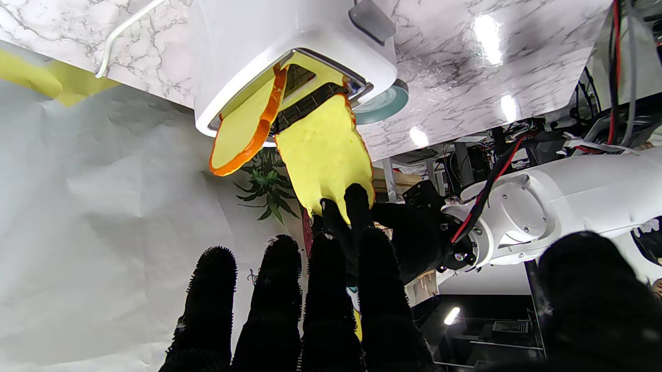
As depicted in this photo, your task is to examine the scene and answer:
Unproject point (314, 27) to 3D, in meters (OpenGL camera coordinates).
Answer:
(-0.012, 0.113, -0.204)

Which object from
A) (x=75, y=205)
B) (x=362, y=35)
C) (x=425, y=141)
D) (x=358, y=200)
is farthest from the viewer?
(x=425, y=141)

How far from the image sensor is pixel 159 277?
27.32 inches

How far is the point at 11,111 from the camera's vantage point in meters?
0.534

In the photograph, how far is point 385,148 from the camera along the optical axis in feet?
3.326

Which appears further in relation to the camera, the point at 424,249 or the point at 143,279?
the point at 143,279

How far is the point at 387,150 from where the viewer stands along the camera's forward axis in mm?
1044

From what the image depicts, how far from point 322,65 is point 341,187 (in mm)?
118

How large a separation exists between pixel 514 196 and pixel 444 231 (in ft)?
0.352

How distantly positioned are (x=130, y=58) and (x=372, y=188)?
42.4 cm

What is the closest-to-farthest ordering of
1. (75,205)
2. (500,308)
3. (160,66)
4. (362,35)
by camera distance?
(362,35) → (160,66) → (75,205) → (500,308)

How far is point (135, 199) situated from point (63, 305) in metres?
0.282

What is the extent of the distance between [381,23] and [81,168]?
0.782 meters

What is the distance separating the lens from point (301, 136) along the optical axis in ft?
1.045

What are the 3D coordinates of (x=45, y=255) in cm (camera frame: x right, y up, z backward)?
(-59.5, -14.4, -56.4)

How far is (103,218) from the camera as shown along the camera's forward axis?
0.672 meters

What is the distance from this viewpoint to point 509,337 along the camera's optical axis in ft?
16.197

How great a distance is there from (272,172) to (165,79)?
0.707 metres

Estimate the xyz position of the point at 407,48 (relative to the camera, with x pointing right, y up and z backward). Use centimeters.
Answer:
(13.1, 23.6, -49.5)

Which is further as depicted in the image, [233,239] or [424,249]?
[233,239]

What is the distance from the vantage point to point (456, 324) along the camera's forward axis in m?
5.289

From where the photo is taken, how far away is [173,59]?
0.443 metres

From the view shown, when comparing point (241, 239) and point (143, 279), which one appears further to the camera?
point (241, 239)
